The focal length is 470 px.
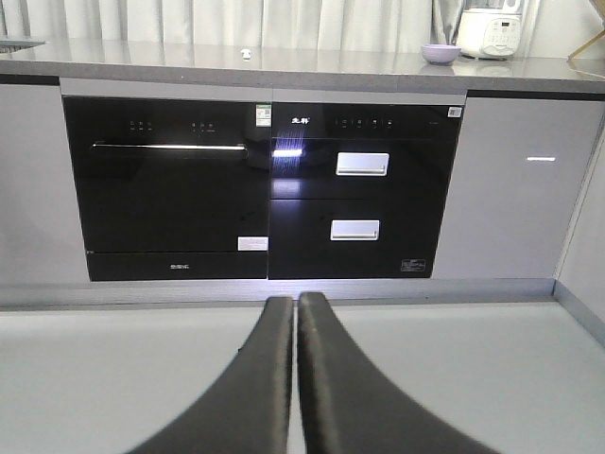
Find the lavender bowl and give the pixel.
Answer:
(441, 53)

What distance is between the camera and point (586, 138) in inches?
59.65

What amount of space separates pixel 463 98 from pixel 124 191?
1066 mm

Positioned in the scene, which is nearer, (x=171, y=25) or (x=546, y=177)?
(x=546, y=177)

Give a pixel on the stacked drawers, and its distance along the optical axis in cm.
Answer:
(359, 199), 155.1 cm

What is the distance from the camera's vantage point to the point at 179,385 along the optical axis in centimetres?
132.9

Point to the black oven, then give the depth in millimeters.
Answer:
(171, 189), 1469 millimeters

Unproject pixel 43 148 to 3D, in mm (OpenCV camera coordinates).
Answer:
(-713, -177, 1378)

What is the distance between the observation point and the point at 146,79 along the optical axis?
132.5cm

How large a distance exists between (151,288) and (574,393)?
4.450ft

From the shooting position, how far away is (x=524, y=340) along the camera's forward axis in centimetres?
163.0

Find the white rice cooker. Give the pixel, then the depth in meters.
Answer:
(491, 28), 1.752 meters

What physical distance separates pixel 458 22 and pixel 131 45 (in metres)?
1.291

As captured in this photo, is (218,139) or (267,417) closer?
(267,417)

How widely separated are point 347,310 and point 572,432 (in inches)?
28.54

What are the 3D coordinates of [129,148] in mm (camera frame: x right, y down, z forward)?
(-475, -179, 1392)

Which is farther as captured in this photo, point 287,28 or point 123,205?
point 287,28

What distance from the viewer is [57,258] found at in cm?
154.1

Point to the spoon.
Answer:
[247,53]

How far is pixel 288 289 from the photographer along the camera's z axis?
1683 mm

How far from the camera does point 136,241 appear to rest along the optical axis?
1536 mm

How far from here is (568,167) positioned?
1.556m
